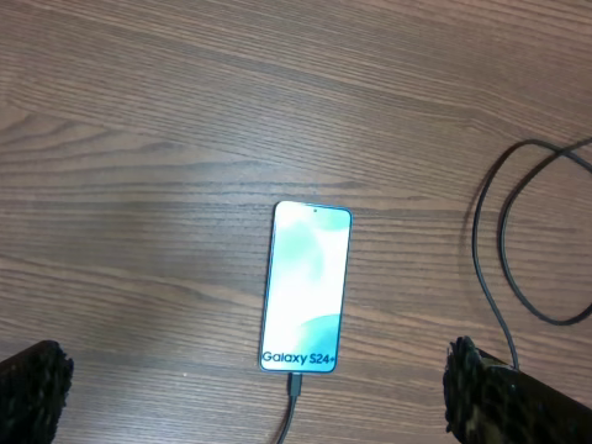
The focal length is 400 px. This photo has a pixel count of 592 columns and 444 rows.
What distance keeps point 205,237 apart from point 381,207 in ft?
0.579

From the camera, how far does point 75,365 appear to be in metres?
0.331

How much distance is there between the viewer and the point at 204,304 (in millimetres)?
361

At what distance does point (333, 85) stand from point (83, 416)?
38.0cm

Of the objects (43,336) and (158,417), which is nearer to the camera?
(43,336)

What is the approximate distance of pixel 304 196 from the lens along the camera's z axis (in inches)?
15.20

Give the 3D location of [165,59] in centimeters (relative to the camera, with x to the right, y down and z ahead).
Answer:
(-11.7, -14.5, 35.0)

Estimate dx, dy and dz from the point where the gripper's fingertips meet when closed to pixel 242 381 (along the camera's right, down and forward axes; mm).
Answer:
(-42, 115, 276)

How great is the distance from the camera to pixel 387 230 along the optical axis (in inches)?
16.18

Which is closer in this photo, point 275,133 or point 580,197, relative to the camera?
point 275,133

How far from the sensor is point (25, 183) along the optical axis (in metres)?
0.318

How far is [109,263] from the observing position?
1.107ft

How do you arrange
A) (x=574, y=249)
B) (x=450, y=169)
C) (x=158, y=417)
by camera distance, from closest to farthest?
(x=158, y=417), (x=450, y=169), (x=574, y=249)

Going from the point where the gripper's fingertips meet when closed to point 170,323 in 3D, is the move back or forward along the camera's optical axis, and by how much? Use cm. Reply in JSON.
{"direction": "forward", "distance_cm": 25.8}

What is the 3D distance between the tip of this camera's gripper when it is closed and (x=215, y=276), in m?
0.277

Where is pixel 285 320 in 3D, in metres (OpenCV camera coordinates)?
(-0.010, 0.091, 0.374)

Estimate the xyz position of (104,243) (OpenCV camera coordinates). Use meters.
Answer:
(-0.167, 0.019, 0.336)

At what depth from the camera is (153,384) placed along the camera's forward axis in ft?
1.145

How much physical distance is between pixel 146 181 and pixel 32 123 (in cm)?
10.5

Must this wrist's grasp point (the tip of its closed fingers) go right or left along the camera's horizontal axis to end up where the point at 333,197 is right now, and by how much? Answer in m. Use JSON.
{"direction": "right", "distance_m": 0.045}

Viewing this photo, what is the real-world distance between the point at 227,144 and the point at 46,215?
0.168 m

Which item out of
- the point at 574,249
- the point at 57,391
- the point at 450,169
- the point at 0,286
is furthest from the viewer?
the point at 574,249

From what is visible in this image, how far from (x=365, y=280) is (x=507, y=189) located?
0.620 ft

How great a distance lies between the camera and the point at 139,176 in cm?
34.4

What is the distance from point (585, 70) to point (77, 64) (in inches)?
21.11

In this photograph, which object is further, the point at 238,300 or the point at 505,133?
the point at 505,133

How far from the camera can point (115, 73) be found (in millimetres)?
338
